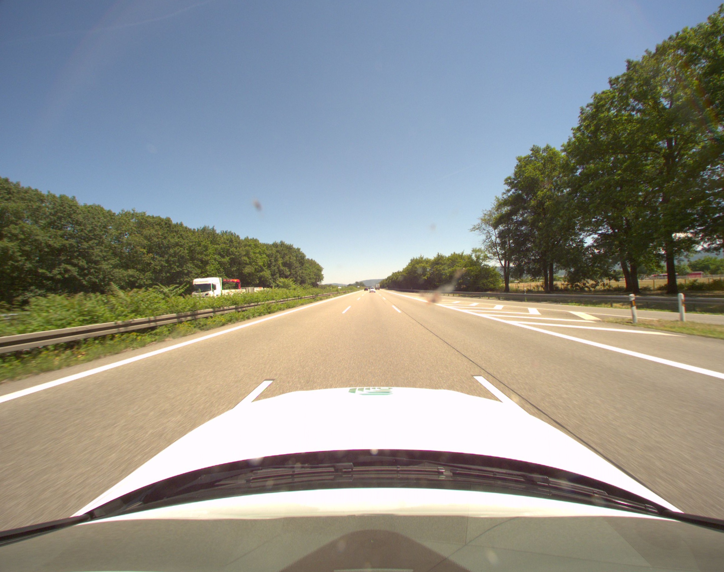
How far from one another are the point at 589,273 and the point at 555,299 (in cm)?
664

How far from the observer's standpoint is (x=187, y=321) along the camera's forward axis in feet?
32.7

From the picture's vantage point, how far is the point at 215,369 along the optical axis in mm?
5166

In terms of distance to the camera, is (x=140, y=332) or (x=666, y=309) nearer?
(x=140, y=332)

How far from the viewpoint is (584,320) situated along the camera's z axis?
11072 mm

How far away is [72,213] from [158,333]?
49744 millimetres

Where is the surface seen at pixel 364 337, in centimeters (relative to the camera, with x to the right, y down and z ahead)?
(-8, 159, 815)

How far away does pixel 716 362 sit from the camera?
5058 millimetres

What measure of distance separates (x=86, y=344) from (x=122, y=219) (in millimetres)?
57188

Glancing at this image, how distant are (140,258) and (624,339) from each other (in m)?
65.1

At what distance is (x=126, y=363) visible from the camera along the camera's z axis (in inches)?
222

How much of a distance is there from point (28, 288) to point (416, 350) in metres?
57.4

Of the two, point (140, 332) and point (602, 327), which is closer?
point (140, 332)

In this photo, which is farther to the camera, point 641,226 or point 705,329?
point 641,226

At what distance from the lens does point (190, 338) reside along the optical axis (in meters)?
8.45

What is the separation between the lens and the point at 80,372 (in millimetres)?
5086

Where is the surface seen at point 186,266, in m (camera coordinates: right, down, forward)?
(-36.35, -3.63, 54.56)

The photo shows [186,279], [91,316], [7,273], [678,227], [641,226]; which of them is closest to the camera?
[91,316]

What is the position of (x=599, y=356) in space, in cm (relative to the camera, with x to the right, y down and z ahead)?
(479, 147, 558)

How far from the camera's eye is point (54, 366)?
17.9 ft

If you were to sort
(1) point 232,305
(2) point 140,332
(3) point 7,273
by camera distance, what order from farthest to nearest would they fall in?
(3) point 7,273, (1) point 232,305, (2) point 140,332

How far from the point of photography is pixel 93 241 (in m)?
41.2

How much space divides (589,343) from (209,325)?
12521 millimetres
